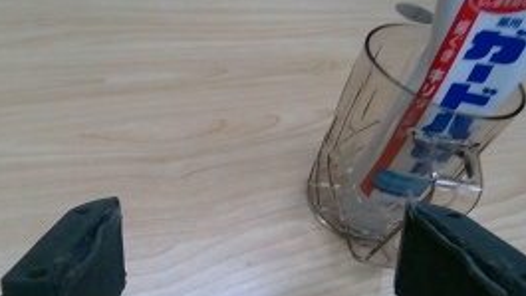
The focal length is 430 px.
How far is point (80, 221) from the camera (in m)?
0.085
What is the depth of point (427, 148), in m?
0.193
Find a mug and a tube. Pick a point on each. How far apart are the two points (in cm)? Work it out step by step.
Mug: at (397, 163), depth ≈ 20.5 cm
Tube: at (483, 54), depth ≈ 16.9 cm
Difference in the image plane ≈ 4.5 cm
Depth difference = 20.5 - 16.9 = 3.6 cm
Straight-line distance = √(difference in the image plane² + depth difference²) = √(4.5² + 3.6²) = 5.8 cm
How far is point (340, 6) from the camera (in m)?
0.469
